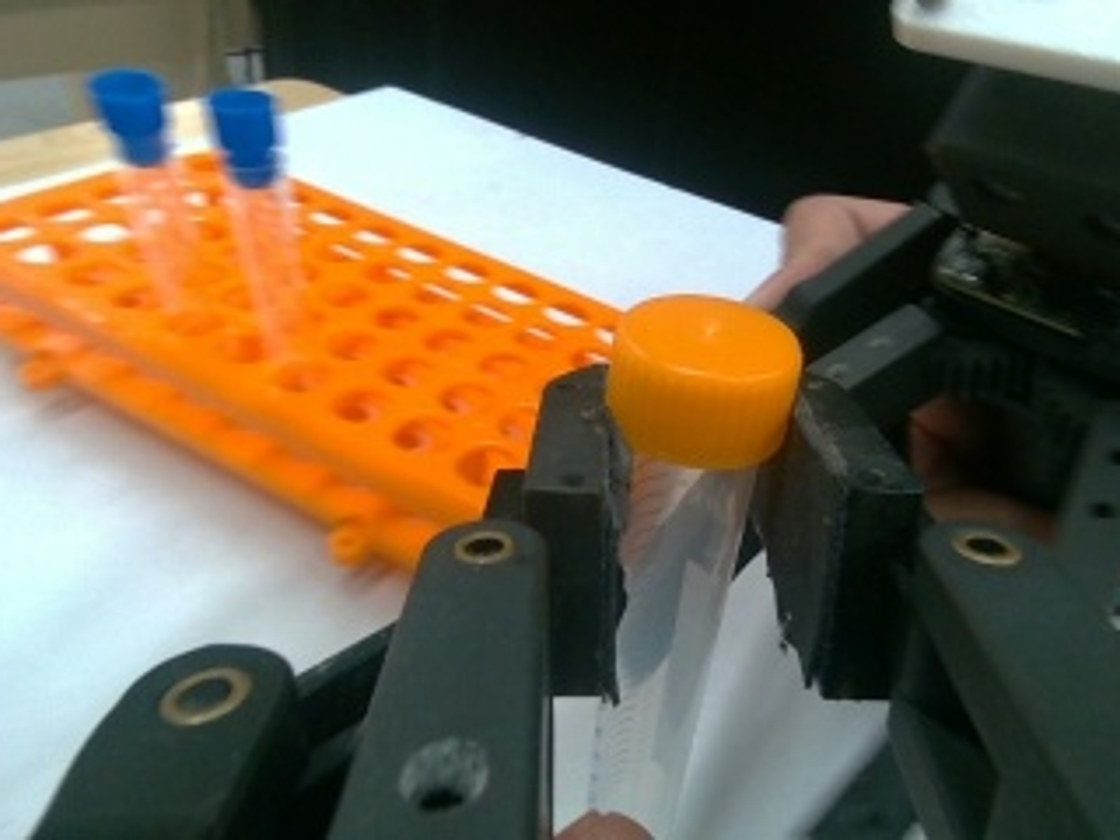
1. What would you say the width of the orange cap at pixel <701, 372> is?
1 inch.
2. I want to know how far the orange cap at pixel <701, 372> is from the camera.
3 inches.
